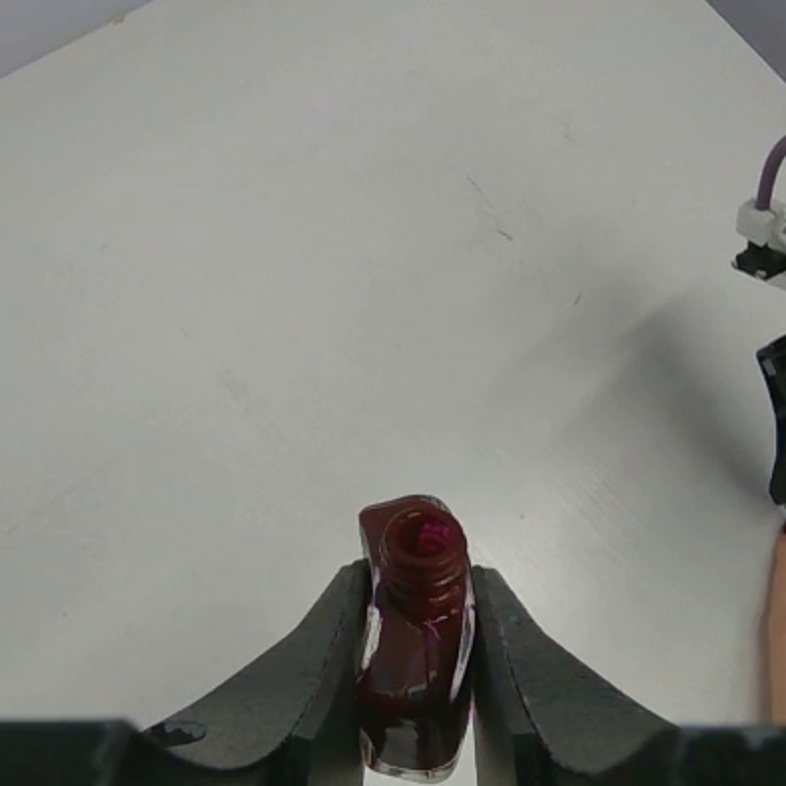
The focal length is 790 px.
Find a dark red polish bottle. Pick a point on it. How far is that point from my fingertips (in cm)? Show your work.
Where the fingertips would meet: pixel (422, 581), depth ≈ 14.9 cm
Dark red polish bottle: pixel (419, 623), depth ≈ 12.2 cm
Forward = object depth - fingertip depth = 12.2 - 14.9 = -2.7 cm
Right of the fingertips ≈ 0.0 cm
Down from the fingertips ≈ 0.3 cm
Distance = sqrt(forward^2 + right^2 + down^2) = sqrt((-2.7)^2 + 0.0^2 + 0.3^2) = 2.7 cm
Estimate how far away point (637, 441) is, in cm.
52.2
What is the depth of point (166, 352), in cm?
48.1
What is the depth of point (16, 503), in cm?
44.5
